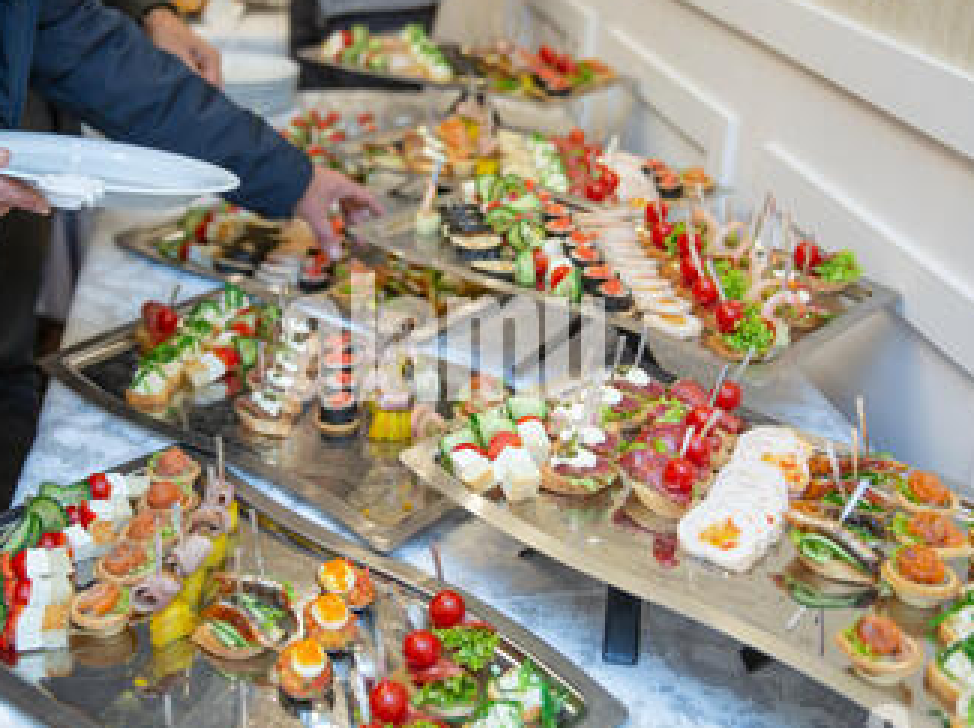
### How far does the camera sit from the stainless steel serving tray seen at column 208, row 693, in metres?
Close to 1.359 metres.

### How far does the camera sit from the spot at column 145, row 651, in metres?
Close to 1.396 metres.

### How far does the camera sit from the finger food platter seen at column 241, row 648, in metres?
Close to 1.388 metres.

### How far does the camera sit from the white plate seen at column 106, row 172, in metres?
Close to 1.595 metres.

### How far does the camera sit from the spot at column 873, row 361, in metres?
Close to 1.853 metres.

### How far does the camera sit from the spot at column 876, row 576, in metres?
Close to 1.387 metres.

